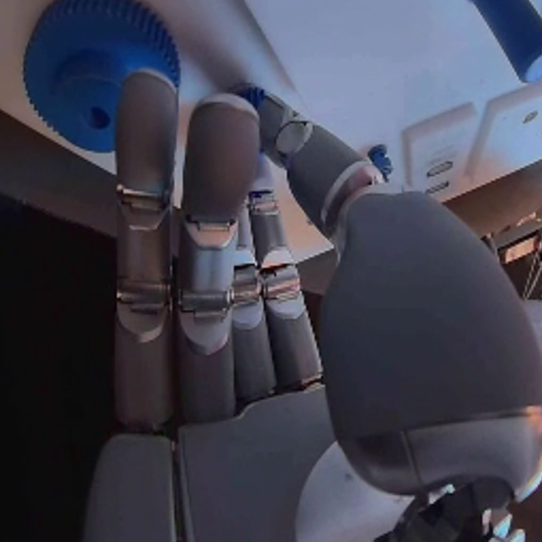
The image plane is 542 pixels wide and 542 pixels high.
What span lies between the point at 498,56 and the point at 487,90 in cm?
2.9

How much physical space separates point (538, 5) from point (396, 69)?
0.086 m

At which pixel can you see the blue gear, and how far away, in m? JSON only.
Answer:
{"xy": [103, 66], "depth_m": 0.075}

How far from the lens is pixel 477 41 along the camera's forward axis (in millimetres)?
86

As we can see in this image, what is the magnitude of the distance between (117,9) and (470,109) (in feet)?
0.633

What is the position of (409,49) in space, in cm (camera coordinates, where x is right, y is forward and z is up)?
(5.4, 9.2, 7.2)

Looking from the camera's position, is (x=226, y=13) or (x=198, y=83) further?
(x=198, y=83)

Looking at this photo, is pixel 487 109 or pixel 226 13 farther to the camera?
pixel 487 109

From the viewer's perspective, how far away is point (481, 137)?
17.0 centimetres

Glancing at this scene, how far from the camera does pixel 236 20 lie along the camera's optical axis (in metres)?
0.087

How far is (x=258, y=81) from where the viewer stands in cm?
11.5

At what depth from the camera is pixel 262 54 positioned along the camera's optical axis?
0.102 metres

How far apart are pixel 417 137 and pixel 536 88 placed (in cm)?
9.6

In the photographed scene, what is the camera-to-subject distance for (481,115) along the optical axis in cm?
15.3

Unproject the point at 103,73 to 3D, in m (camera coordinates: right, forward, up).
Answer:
(-0.056, 0.075, 0.047)

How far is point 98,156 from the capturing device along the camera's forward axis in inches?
5.37

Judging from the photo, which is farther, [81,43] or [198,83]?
[198,83]

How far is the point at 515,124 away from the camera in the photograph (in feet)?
0.495
